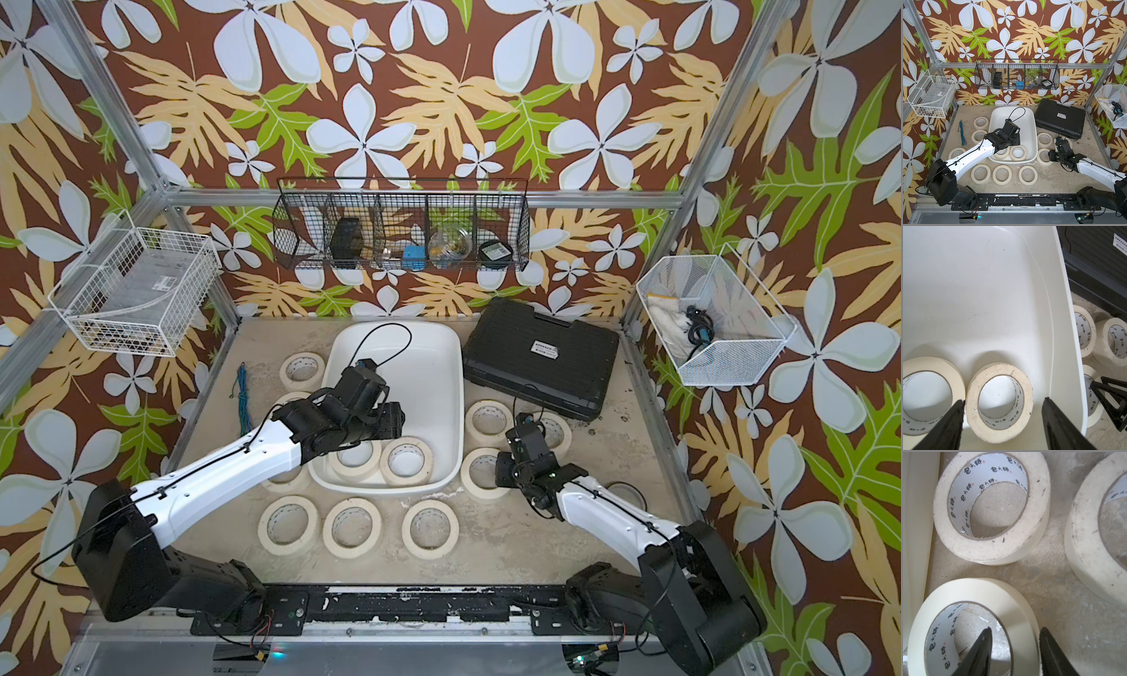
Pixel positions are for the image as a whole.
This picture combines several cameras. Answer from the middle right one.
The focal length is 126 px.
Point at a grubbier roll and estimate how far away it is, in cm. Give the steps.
Location: (999, 369)
Opposite edges: (966, 398), (1032, 407)
Size in pixels = √((1032 - 966)² + (407 - 398)²) = 67 px
Physical size ≈ 11.5 cm
Depth = focal length × physical size / size in pixels = 126 × 11.5 / 67 = 21.6 cm
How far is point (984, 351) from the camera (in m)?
0.248
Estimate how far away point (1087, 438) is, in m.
0.290
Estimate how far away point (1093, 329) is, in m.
0.299
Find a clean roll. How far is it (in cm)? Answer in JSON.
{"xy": [916, 364], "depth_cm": 18.1}
